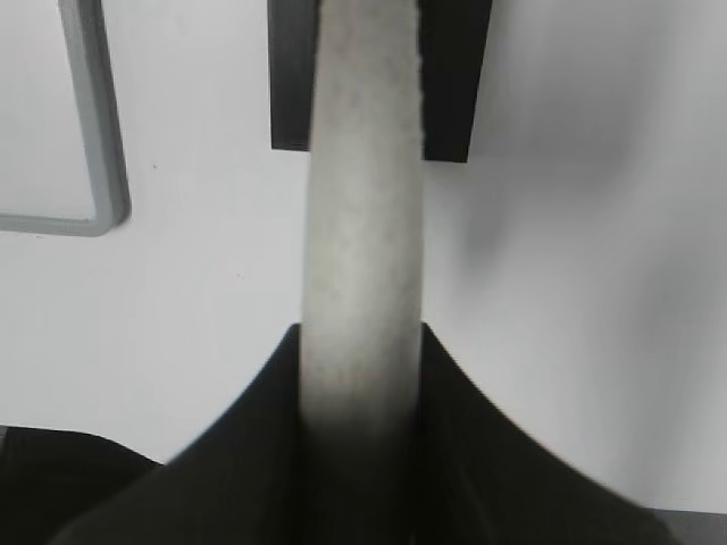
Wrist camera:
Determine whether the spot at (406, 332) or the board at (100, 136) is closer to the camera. The spot at (406, 332).
